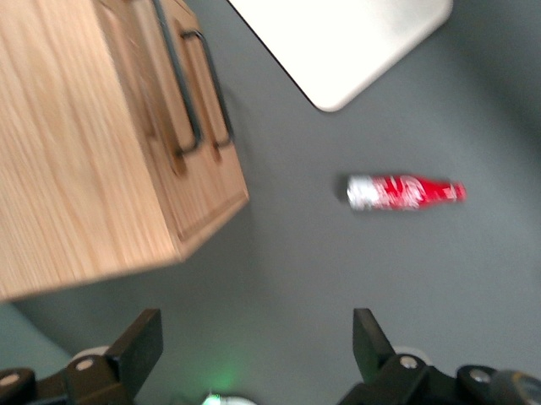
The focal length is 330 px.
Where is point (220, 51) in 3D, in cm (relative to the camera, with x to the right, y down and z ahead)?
(-9.5, -26.8, 57.0)

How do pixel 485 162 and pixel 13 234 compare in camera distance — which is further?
pixel 485 162

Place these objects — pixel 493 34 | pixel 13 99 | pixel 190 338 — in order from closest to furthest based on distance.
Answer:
pixel 13 99
pixel 493 34
pixel 190 338

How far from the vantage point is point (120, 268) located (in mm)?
305

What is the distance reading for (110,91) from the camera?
0.895 ft

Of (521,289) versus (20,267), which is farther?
(521,289)

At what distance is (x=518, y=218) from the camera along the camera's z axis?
56.3 centimetres

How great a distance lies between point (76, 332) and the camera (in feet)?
2.334

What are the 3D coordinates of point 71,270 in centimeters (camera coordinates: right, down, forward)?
(-19.8, 6.6, 31.5)

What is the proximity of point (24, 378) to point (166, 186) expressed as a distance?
0.230m

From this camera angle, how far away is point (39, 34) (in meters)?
0.270

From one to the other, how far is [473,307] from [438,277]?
90mm

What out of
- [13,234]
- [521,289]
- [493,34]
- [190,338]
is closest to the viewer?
[13,234]

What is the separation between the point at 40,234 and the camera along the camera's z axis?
311 mm

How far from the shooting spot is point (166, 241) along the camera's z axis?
0.296 meters

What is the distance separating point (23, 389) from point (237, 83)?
0.554 meters

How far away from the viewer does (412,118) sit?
55.4cm

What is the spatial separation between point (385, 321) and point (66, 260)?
548 millimetres

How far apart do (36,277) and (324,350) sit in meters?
0.521

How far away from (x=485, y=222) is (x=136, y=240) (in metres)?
0.568

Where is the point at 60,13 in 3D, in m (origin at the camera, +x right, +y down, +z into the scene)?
(-0.176, -0.156, 0.265)

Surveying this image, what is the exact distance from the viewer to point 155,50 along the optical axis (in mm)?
331

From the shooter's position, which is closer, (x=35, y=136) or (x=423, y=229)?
(x=35, y=136)
